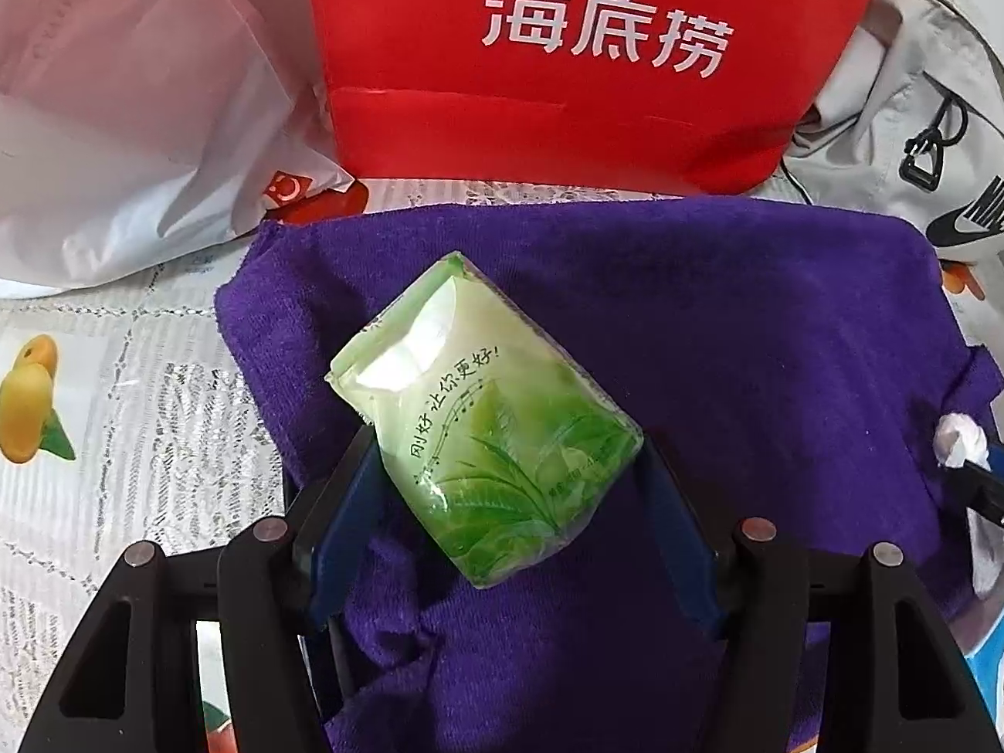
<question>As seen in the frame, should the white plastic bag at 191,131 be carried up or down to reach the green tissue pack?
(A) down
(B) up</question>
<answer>A</answer>
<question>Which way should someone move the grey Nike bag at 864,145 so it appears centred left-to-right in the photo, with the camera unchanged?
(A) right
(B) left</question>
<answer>B</answer>
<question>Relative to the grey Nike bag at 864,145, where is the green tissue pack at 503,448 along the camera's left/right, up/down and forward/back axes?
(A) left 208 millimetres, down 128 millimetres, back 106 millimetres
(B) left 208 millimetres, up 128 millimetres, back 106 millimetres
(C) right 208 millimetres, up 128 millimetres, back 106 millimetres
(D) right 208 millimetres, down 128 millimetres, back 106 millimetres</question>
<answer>A</answer>
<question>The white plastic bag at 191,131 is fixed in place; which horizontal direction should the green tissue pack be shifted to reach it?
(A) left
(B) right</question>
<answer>A</answer>
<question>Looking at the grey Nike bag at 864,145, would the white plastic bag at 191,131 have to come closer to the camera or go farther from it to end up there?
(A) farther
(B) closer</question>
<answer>A</answer>
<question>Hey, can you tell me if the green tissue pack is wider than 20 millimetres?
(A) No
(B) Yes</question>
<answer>B</answer>
